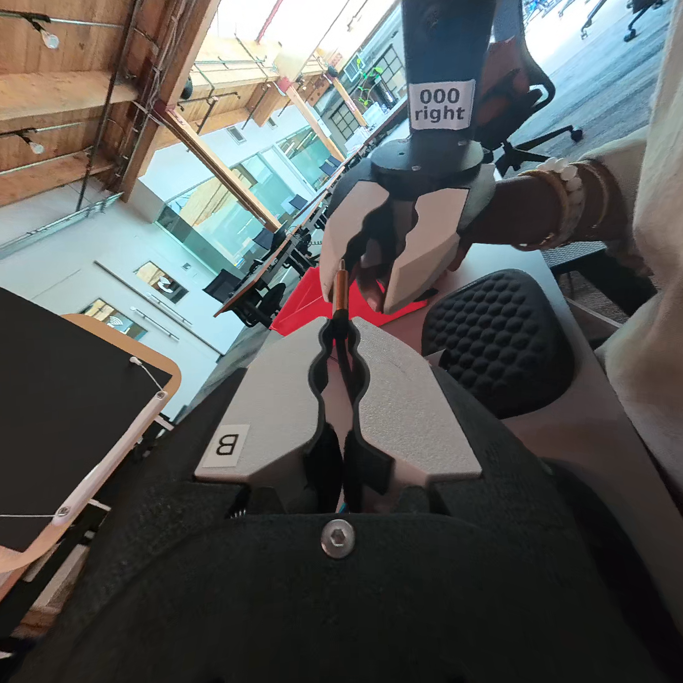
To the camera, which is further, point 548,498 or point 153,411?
point 153,411

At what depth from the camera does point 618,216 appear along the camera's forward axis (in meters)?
0.228

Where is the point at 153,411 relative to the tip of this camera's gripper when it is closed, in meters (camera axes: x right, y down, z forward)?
(-0.327, 0.132, 0.356)

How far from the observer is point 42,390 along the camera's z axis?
44.4 centimetres

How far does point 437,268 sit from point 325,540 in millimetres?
127

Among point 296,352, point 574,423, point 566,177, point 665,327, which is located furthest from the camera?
point 566,177

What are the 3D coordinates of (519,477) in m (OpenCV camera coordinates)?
(0.039, 0.030, 0.062)

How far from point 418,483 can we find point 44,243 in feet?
19.404

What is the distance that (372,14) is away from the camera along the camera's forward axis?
15.455 ft

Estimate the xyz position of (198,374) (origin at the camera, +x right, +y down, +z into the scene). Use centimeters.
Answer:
(-246.5, 57.3, 493.3)

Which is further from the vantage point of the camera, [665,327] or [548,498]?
[665,327]

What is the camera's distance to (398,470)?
0.065 metres

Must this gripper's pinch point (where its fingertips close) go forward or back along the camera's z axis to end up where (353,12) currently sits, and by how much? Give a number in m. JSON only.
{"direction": "forward", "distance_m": 4.556}

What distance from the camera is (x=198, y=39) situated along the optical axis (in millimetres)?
3371

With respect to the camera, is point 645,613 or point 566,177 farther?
point 566,177

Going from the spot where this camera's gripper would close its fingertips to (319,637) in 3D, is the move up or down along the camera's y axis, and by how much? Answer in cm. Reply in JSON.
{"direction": "down", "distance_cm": 5.0}

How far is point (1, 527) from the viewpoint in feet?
1.181

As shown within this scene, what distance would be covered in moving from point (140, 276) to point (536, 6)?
24.575 ft

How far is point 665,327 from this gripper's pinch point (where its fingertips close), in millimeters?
192

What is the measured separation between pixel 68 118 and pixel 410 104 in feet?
17.948

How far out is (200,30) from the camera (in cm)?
329.4

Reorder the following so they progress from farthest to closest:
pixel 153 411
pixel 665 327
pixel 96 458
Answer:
pixel 153 411 → pixel 96 458 → pixel 665 327

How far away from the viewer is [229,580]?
0.147ft

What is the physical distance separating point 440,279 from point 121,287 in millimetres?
5555

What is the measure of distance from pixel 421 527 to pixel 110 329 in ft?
2.191

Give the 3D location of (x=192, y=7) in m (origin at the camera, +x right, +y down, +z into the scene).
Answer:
(-1.633, -3.666, 3.143)

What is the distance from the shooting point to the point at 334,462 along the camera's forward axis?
0.317 metres
